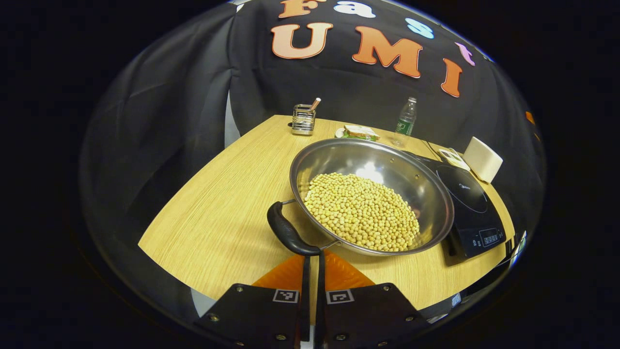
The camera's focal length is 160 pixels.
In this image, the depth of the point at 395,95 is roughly 558 millimetres.
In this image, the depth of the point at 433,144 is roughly 596 millimetres.
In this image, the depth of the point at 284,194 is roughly 254 millimetres.
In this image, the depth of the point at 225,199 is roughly 227 millimetres.
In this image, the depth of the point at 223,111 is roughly 659 millimetres.
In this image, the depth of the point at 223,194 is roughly 235 millimetres.
